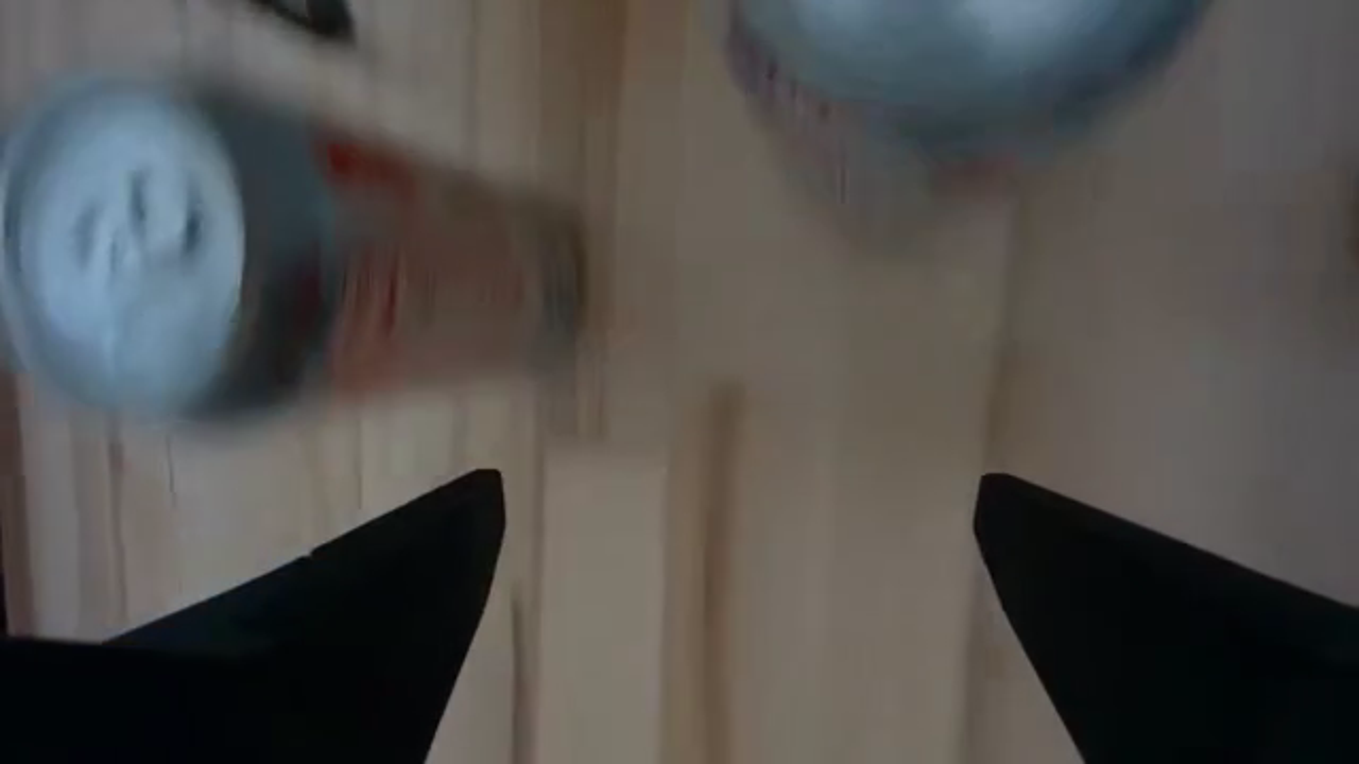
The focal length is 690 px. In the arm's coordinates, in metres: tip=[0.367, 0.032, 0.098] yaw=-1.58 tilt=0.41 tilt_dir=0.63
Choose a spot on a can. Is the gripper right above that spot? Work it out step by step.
Can: pixel (251, 264)
Going straight down, the gripper lands at: (803, 443)
Error right in the image: about -0.072 m
Error up in the image: about 0.038 m
Image right, in the arm's axes = (cos(yaw), sin(yaw)) = (cos(-1.58), sin(-1.58)) = (-0.009, -1.000)
Image up, in the arm's axes = (-sin(yaw), cos(yaw)) = (1.000, -0.009)
Move = error right * image right + error up * image up = -0.072 * (-0.009, -1.000) + 0.038 * (1.000, -0.009) = (0.039, 0.072) m
Goal = tip + move = (0.367, 0.032) + (0.039, 0.072) = (0.406, 0.104) m
Length of the move = sqrt(0.039^2 + 0.072^2) = 0.082 m
Lined up (within 0.02 m)? 0.082 >= 0.02, so no
